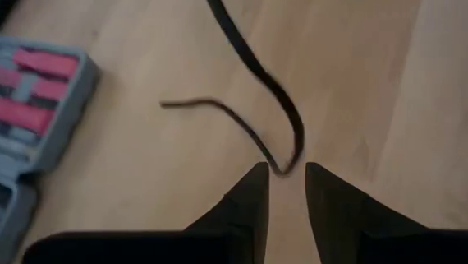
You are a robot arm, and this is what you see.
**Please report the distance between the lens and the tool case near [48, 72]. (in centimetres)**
Approximately 26.6 centimetres.

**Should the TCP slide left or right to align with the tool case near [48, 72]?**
Left.

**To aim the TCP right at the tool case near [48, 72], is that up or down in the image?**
Up.

